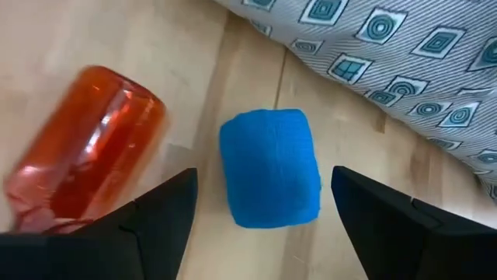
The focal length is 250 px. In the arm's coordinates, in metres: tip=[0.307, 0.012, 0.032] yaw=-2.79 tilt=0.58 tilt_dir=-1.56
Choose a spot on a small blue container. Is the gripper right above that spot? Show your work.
Small blue container: at (270, 168)
Spot straight below the gripper: (269, 182)
Gap right in the picture ≈ 0.001 m
Gap up in the picture ≈ 0.006 m
Picture right, in the arm's axes = (cos(yaw), sin(yaw)) = (cos(-2.79), sin(-2.79)) = (-0.939, -0.344)
Picture up, in the arm's axes = (-sin(yaw), cos(yaw)) = (0.344, -0.939)
Move = gap right · picture right + gap up · picture up = 0.001 · (-0.939, -0.344) + 0.006 · (0.344, -0.939) = (0.001, -0.006) m
New position = tip + move = (0.307, 0.012) + (0.001, -0.006) = (0.308, 0.006) m
Distance to move = √(0.001² + (-0.006)²) = 0.006 m
Lined up (within 0.02 m)? 0.006 < 0.02, so yes
